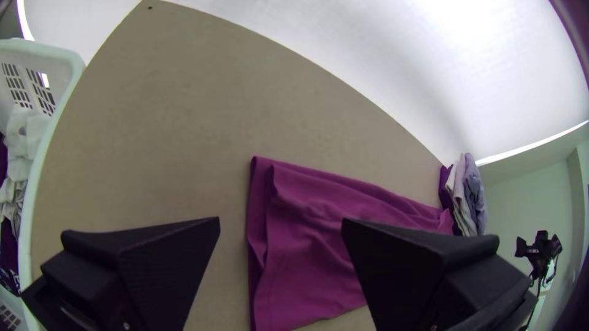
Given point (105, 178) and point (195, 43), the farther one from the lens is point (195, 43).
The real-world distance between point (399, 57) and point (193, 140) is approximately 16.3 inches.
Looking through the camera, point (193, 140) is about 7.6 inches away.
